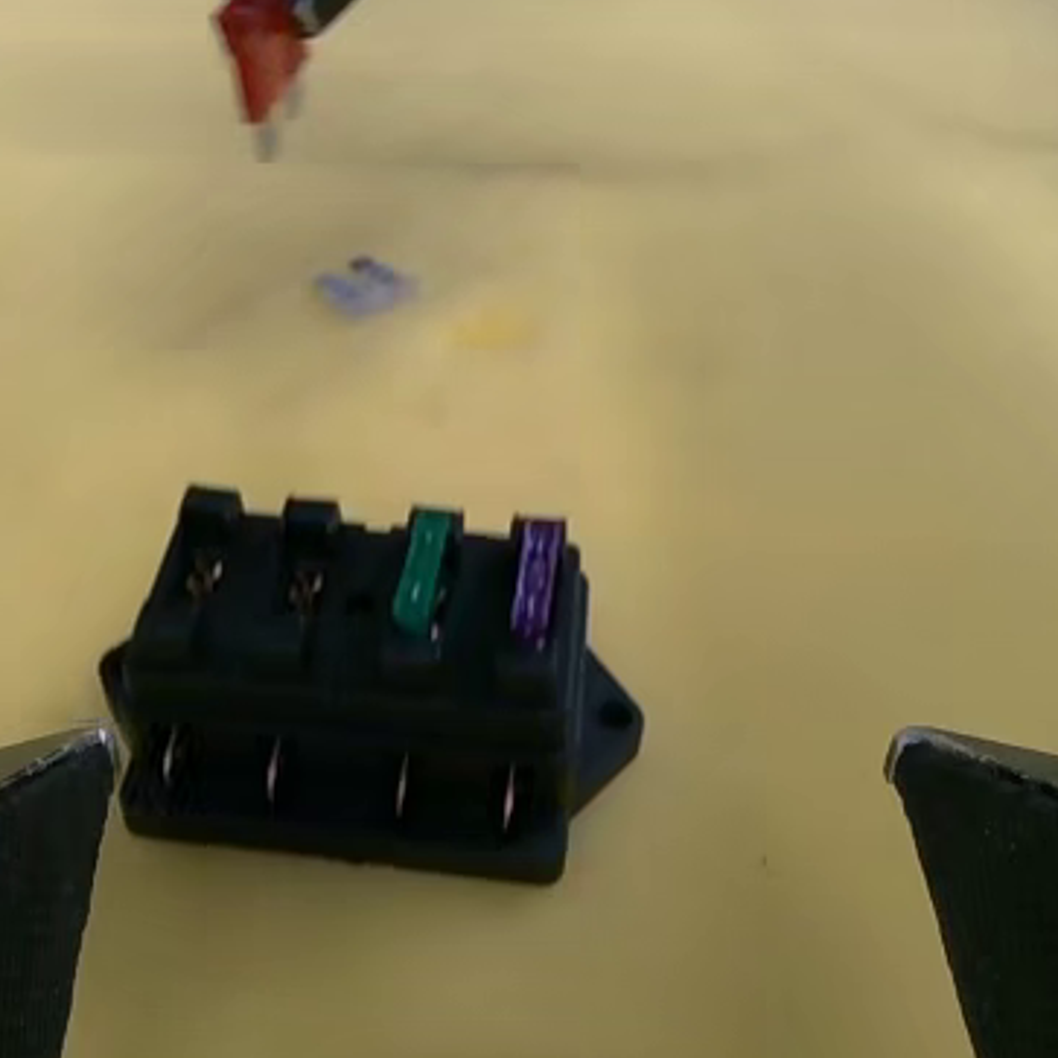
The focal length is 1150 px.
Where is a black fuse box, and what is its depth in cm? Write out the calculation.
Location: (292, 703)
Endpoints: (355, 858), (388, 531)
Size in the image = √((388 − 355)² + (858 − 531)²) = 329 px
True size ≈ 4.5 cm
Depth = focal length × true size / size in the image = 1150 × 4.5 / 329 = 15.7 cm
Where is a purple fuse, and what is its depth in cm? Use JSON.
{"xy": [540, 546], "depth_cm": 14.6}
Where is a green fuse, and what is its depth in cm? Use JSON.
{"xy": [429, 531], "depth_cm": 15.0}
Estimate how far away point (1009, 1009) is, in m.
0.084
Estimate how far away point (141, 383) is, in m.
0.225
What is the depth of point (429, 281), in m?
0.245
